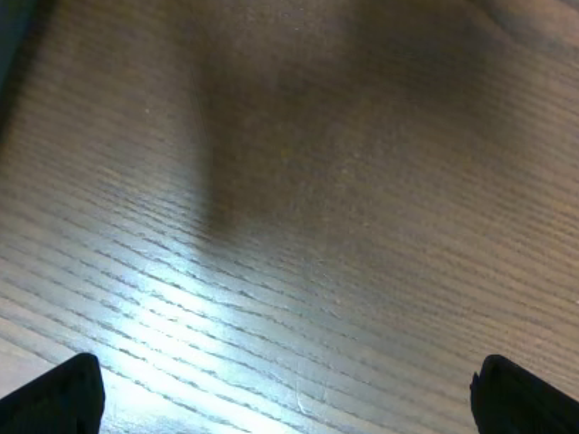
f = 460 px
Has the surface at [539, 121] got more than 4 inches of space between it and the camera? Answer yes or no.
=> Yes.
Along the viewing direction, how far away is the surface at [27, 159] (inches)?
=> Its depth is about 6.7 inches.
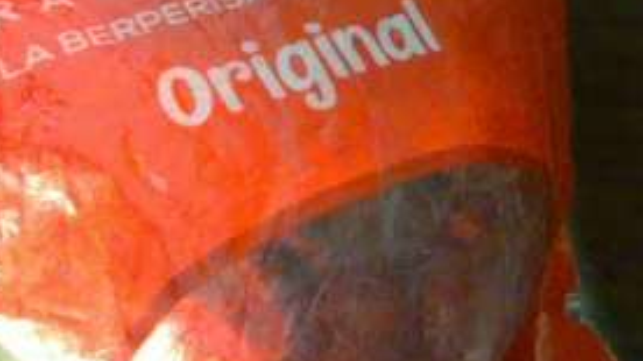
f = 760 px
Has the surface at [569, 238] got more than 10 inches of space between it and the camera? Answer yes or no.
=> No.
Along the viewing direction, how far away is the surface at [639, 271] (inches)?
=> Its depth is about 4.4 inches.
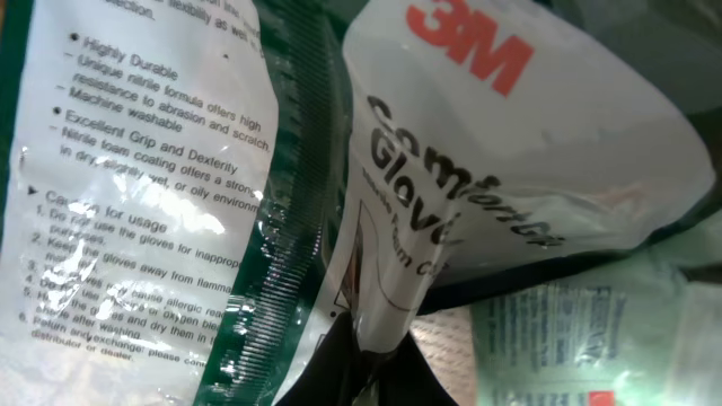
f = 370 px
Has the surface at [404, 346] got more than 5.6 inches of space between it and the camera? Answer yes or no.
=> No.
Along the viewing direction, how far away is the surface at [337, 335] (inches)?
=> Its depth is about 3.1 inches.
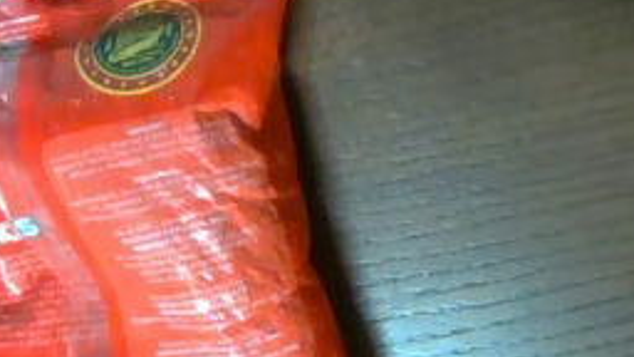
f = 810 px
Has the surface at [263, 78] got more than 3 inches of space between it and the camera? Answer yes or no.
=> Yes.
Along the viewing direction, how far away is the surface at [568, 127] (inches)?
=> Its depth is about 7.8 inches.
